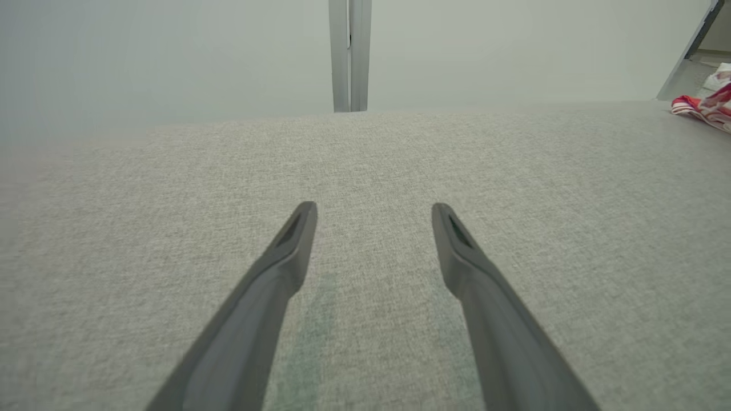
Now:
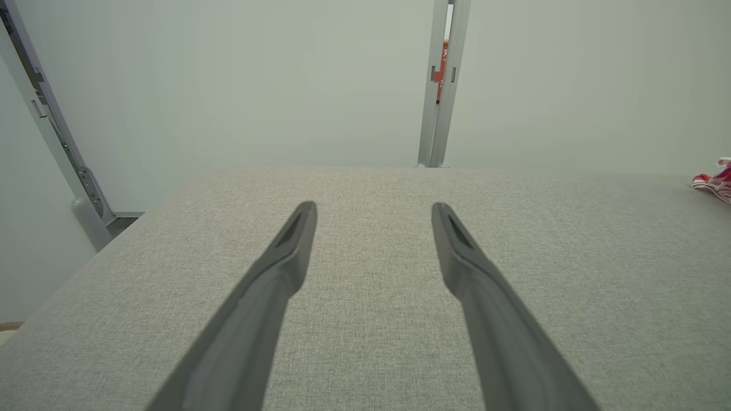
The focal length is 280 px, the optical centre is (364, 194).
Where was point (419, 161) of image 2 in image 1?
[336, 109]
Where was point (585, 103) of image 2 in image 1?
[529, 20]
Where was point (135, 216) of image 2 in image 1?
out of view
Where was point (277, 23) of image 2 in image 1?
out of view
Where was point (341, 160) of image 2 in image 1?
[227, 118]
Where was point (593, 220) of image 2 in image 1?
[596, 175]
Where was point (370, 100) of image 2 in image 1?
[249, 22]
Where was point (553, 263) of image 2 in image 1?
[571, 290]
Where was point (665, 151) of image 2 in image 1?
[606, 78]
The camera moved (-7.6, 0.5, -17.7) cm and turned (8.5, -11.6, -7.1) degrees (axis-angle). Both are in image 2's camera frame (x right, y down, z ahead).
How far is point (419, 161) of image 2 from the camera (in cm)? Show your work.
In image 1: (336, 109)
Lens distortion: small
Without the rotation = (336, 109) rotated by (-8.5, 11.6, 7.1) degrees = (401, 153)
Shift in x = 401 − 419 = -18 px
Pixels from centre = 401 − 364 = 37 px
Depth = (focal length × move right − pixels from centre × move ahead) / shift = (280 × (-7.6) − 37 × (-17.7)) / (-18) = (-2128 − (-654.9)) / (-18) = -1473.1 / (-18) = 81.8 cm
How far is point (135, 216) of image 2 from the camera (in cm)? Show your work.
In image 1: out of view, so can't triangulate
Estimated depth ≈ 89.0 cm
